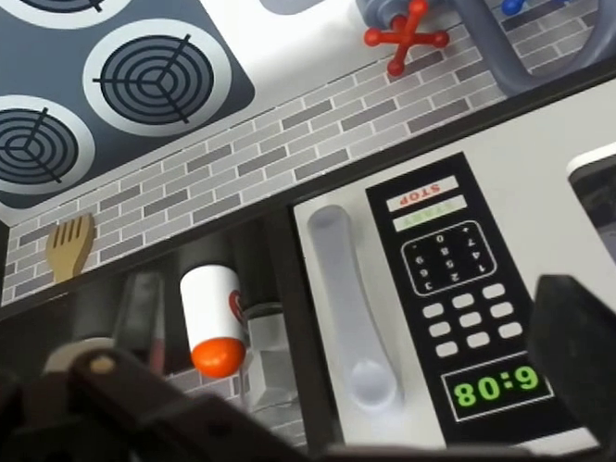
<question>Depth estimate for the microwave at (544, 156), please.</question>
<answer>31.2 centimeters</answer>
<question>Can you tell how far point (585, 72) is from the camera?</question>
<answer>32.5 centimeters</answer>
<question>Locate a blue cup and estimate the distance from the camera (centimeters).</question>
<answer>not in the image</answer>
